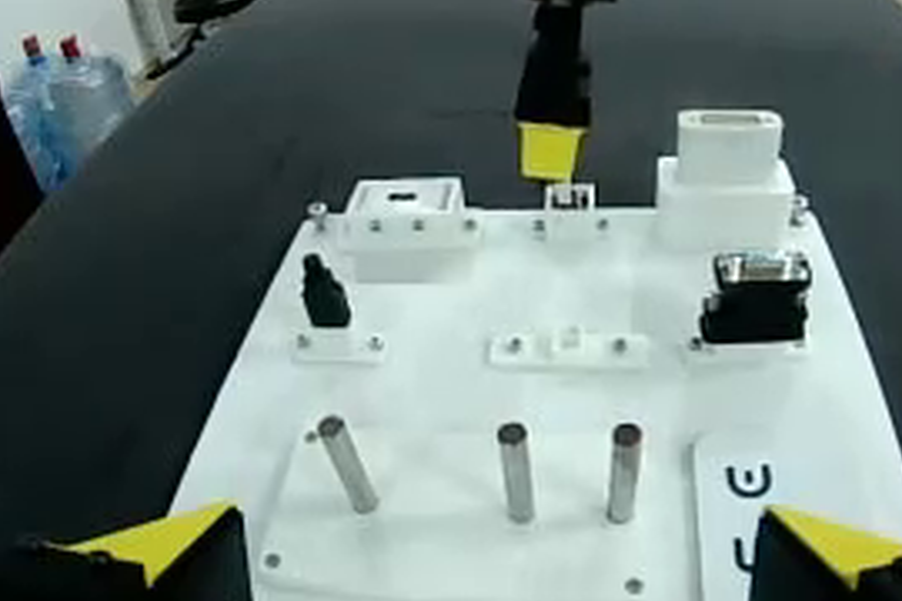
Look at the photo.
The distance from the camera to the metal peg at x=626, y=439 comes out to 18.1 cm.
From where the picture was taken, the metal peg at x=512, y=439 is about 18.3 cm away.
